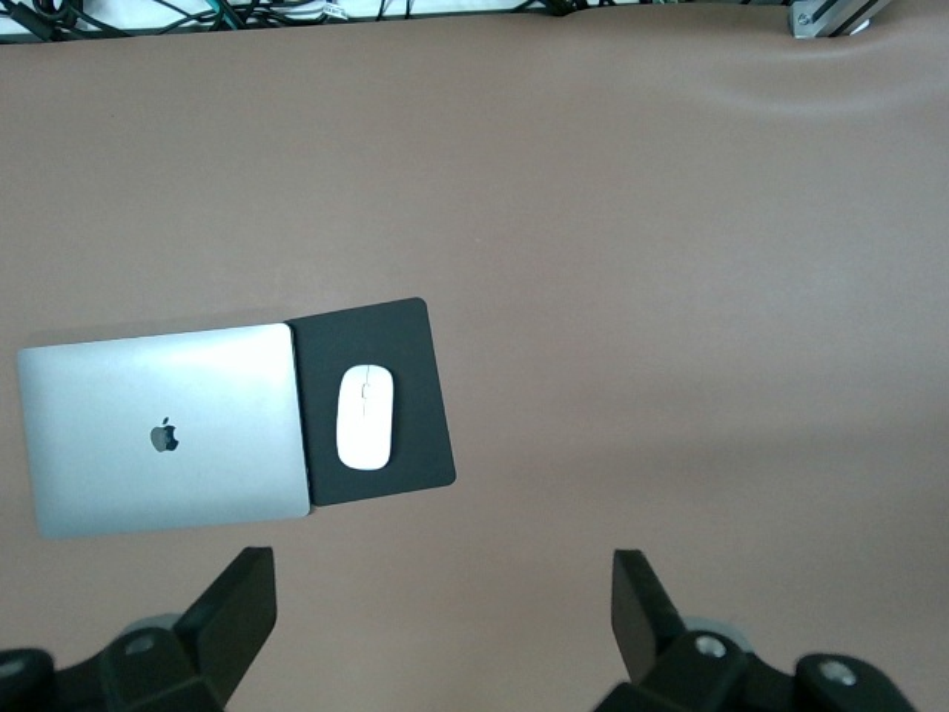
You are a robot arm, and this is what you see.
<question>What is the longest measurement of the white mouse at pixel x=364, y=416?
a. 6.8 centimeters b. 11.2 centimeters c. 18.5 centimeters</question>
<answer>b</answer>
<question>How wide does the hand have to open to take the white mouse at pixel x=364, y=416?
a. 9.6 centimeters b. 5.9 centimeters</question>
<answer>b</answer>
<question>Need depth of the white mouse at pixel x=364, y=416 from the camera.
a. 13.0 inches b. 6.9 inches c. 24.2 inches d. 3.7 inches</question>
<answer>c</answer>
